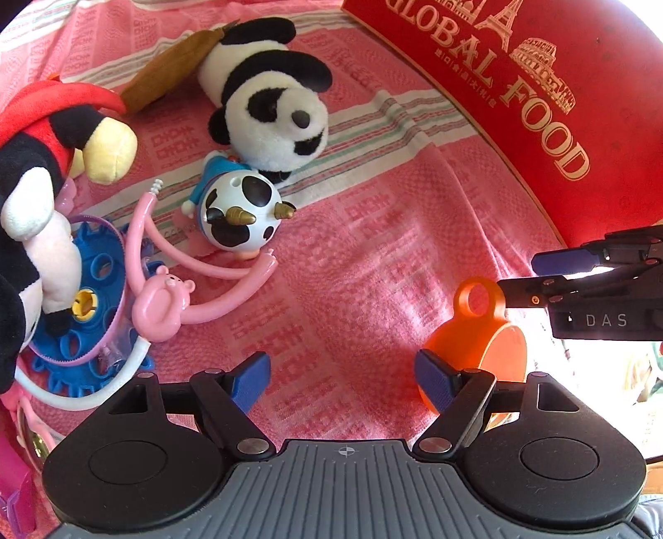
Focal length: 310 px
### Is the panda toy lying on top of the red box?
No, the panda toy is lying on the cloth.

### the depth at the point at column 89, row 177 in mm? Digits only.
127

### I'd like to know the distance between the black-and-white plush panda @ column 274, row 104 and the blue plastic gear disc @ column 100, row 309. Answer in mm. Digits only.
168

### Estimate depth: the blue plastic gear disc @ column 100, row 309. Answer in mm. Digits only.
150

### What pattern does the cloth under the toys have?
The cloth is pink with bands of white and grey stripes.

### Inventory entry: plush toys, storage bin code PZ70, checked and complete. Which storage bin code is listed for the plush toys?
The storage bin code listed for the plush toys is PZ70.

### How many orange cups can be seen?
There is one orange cup.

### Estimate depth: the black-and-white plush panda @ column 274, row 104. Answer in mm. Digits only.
164

